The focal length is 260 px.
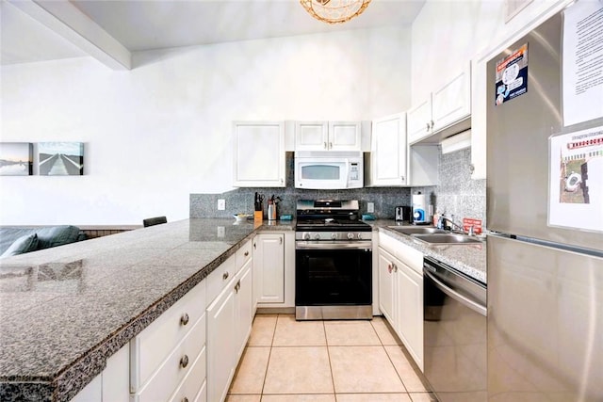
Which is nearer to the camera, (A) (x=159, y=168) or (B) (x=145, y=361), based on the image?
(B) (x=145, y=361)

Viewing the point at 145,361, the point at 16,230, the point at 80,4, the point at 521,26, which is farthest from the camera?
the point at 16,230

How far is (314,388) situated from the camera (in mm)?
1644

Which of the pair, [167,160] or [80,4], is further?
[167,160]

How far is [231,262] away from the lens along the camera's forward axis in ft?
5.15

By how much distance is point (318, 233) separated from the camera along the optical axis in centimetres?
249

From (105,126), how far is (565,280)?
410cm

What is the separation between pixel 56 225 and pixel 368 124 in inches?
153

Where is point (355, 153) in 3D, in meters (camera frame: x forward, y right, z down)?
(2.80, 0.58, -0.50)

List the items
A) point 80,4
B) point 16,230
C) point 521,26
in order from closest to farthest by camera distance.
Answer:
point 521,26
point 80,4
point 16,230

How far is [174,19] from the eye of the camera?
2.63 m

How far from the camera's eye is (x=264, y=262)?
8.40 feet

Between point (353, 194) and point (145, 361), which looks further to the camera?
point (353, 194)

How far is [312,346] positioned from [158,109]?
309 cm

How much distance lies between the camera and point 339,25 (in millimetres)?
2986

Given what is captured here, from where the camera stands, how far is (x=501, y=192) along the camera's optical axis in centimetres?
86

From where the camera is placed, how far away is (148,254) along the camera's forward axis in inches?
48.2

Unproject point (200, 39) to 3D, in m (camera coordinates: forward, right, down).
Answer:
(3.01, -1.17, -1.87)

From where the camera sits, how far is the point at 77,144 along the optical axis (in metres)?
3.13

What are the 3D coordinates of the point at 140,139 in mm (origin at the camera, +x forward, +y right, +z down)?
(3158, -1941, -740)

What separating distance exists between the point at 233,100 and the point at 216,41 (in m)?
0.71

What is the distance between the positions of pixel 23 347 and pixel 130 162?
3184 mm

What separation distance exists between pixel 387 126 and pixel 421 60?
0.89 metres
